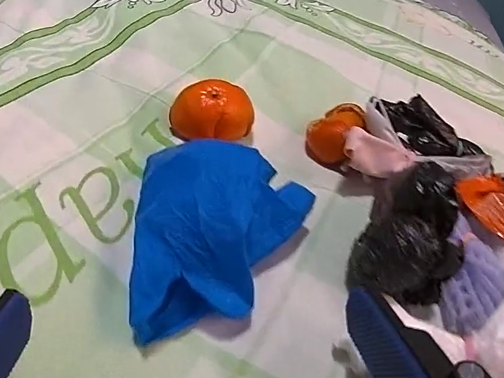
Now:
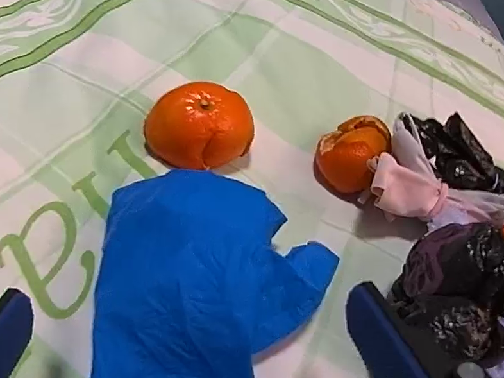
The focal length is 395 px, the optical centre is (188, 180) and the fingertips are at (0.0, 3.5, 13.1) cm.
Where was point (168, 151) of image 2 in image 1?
[188, 131]
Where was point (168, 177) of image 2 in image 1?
[187, 144]
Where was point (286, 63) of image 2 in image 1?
[284, 68]
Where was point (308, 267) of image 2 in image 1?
[289, 196]
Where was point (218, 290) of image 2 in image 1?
[224, 204]
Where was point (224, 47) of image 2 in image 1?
[233, 56]
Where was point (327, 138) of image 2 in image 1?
[316, 123]
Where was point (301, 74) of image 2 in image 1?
[297, 76]
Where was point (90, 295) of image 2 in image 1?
[130, 229]
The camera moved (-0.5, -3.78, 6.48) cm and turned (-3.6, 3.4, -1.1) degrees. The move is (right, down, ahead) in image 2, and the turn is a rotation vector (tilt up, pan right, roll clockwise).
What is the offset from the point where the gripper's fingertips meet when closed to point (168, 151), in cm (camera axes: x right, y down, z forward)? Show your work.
Match in image 1: (188, 131)
Lens distortion: small
Corrected for the turn = (188, 131) rotated by (3.6, -3.4, 1.1) degrees = (166, 105)
Shift in y = 105 - 151 = -46 px
Pixels from centre = 105 - 180 = -75 px
Depth = (focal length × move down - pixels from centre × move ahead) / shift = (395 × (-3.78) - (-75) × 6.48) / (-46) = (-1493.1 - (-486)) / (-46) = -1007.1 / (-46) = 21.9 cm
Right of the camera = (x - centre x) × depth / focal length = (168 - 188) × 21.9 / 395 = -1.1 cm
Down from the camera = (y - centre y) × depth / focal length = (151 - 180) × 21.9 / 395 = -1.6 cm
Offset = (right, down, depth) - fingertips = (-1.1, -1.6, 21.9) - (0.0, 3.5, 13.1) = (-1.1, -5.1, 8.8) cm
Would the fingertips close on that exact spot? no
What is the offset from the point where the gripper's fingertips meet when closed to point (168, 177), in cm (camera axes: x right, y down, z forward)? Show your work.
Match in image 1: (187, 144)
Lens distortion: small
Corrected for the turn = (187, 144) rotated by (3.6, -3.4, 1.1) degrees = (164, 118)
Shift in y = 118 - 177 = -59 px
Pixels from centre = 118 - 180 = -62 px
Depth = (focal length × move down - pixels from centre × move ahead) / shift = (395 × (-3.78) - (-62) × 6.48) / (-59) = (-1493.1 - (-401.76)) / (-59) = -1091.34 / (-59) = 18.5 cm
Right of the camera = (x - centre x) × depth / focal length = (168 - 188) × 18.5 / 395 = -0.9 cm
Down from the camera = (y - centre y) × depth / focal length = (177 - 180) × 18.5 / 395 = -0.1 cm
Offset = (right, down, depth) - fingertips = (-0.9, -0.1, 18.5) - (0.0, 3.5, 13.1) = (-0.9, -3.6, 5.4) cm
Would the fingertips close on that exact spot? no
